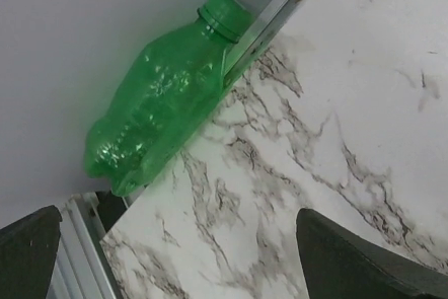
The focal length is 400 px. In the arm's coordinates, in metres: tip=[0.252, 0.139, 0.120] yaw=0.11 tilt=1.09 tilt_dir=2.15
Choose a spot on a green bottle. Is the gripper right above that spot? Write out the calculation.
Green bottle: at (173, 86)
Where the gripper would land: (305, 204)
Gap right in the picture ≈ -0.068 m
Gap up in the picture ≈ 0.073 m
Picture right, in the arm's axes = (cos(yaw), sin(yaw)) = (cos(0.11), sin(0.11)) = (0.994, 0.110)
Picture up, in the arm's axes = (-sin(yaw), cos(yaw)) = (-0.110, 0.994)
Move = gap right × picture right + gap up × picture up = -0.068 × (0.994, 0.110) + 0.073 × (-0.110, 0.994) = (-0.076, 0.065) m
New position = tip + move = (0.252, 0.139) + (-0.076, 0.065) = (0.176, 0.204) m
Length of the move = √((-0.076)² + 0.065²) = 0.100 m
Lined up (within 0.02 m)? 0.100 ≥ 0.02, so no
